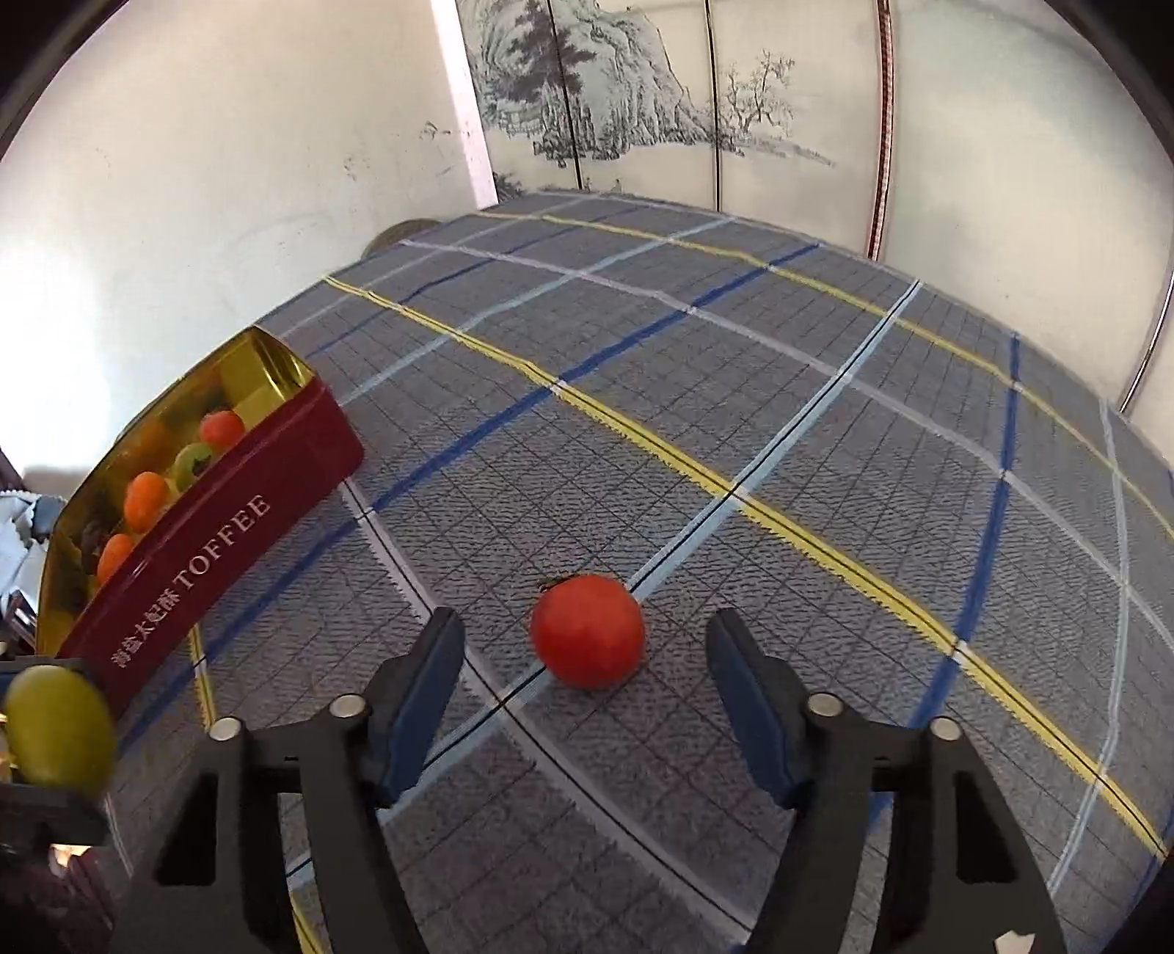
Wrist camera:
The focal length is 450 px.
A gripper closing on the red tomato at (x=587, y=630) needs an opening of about 3 cm.
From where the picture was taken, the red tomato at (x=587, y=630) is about 11 cm away.
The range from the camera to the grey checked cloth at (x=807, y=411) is 19 cm.
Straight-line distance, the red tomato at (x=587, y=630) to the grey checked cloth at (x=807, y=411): 15 cm.
